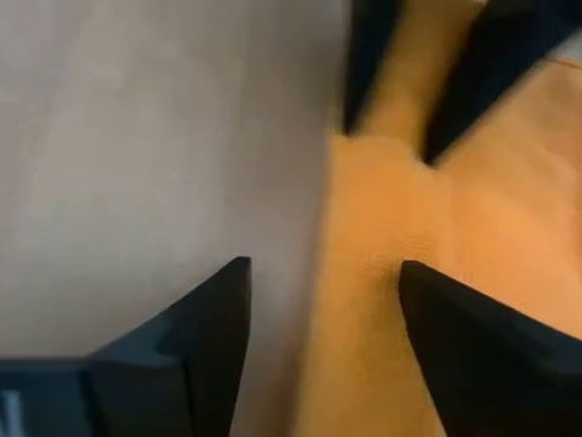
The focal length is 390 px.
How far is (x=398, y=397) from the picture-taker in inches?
4.31

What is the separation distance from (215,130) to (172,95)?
0.01 m

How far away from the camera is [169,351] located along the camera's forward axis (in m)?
0.06

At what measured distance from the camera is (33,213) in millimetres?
88

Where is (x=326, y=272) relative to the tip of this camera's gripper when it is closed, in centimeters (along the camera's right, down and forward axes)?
(0.2, -0.2, 0.4)

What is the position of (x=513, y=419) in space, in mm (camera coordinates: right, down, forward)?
(35, 31, 62)

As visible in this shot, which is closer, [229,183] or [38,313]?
[38,313]

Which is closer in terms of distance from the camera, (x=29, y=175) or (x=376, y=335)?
(x=29, y=175)

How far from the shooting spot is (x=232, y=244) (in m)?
0.11

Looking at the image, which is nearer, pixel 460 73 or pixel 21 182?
pixel 21 182

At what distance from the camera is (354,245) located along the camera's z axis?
4.61 inches

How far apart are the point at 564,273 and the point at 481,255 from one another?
4.4 centimetres

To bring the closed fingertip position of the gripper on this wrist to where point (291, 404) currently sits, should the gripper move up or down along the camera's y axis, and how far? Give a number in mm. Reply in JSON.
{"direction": "down", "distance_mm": 31}

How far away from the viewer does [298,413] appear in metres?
0.10

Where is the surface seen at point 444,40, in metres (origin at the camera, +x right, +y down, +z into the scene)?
(0.052, -0.060, 0.133)

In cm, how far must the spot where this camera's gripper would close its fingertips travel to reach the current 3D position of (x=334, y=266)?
0.7

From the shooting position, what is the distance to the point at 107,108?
0.10 metres

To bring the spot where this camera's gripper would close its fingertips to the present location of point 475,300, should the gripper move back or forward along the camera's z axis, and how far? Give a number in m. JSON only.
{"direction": "back", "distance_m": 0.029}

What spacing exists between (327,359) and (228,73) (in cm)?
8.9

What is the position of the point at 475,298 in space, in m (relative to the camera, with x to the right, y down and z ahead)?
(0.038, 0.016, 0.082)

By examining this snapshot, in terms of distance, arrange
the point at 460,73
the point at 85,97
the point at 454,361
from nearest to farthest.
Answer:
the point at 454,361
the point at 85,97
the point at 460,73

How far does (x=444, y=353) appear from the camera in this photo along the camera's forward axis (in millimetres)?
82

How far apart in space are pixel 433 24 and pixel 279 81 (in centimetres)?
5.7

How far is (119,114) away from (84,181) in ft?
0.07

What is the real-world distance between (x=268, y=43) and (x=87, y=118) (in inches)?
2.50

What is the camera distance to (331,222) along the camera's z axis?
0.12 meters

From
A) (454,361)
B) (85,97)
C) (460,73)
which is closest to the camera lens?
(454,361)
